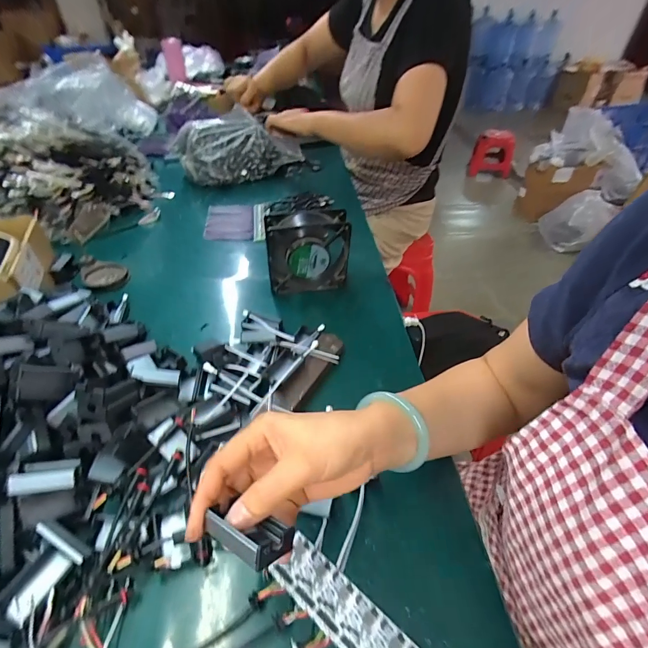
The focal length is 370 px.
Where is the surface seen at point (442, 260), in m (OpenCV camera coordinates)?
(0.574, -0.301, 1.858)

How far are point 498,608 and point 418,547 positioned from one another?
0.071m

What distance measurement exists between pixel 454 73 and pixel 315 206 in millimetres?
380

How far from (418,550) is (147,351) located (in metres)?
0.372

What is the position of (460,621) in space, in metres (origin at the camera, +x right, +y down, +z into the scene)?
(0.106, 0.234, 0.278)

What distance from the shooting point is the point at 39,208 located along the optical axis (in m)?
0.674

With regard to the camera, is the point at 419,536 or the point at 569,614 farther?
the point at 419,536

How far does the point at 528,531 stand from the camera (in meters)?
0.238

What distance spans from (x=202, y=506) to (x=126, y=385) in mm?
194

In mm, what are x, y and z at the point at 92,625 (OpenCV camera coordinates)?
(-175, 228, 260)

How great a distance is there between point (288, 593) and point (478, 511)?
0.225 metres

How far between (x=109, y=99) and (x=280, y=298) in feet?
2.265

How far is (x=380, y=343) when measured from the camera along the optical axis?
1.961 feet

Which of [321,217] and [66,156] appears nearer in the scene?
[321,217]

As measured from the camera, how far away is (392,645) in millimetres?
265

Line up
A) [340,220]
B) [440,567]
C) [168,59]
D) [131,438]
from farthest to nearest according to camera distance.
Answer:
[168,59] > [340,220] > [131,438] > [440,567]

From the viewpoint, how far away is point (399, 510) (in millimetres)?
339

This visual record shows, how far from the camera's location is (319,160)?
1.040 m

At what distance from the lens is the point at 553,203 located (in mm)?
2300

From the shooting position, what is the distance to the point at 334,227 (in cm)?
52.4

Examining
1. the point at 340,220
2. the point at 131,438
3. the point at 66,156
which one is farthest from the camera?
the point at 66,156

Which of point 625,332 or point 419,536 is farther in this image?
point 419,536

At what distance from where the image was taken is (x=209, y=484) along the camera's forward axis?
23.6cm
